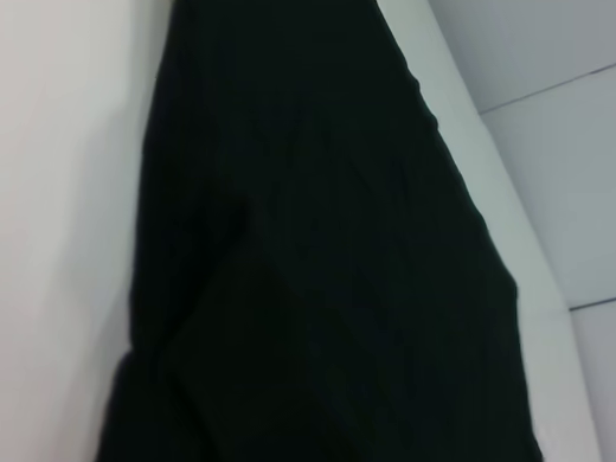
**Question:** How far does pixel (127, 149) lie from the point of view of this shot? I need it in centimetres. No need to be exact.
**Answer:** ~24 centimetres

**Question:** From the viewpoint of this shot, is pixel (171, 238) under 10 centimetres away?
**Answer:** Nope

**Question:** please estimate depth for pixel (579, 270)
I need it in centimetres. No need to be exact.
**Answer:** ~114 centimetres

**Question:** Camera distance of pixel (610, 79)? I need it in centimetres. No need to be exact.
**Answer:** ~97 centimetres

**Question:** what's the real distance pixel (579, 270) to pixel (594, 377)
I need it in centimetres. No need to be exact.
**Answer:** ~16 centimetres

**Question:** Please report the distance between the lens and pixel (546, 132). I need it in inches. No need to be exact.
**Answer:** ~40 inches

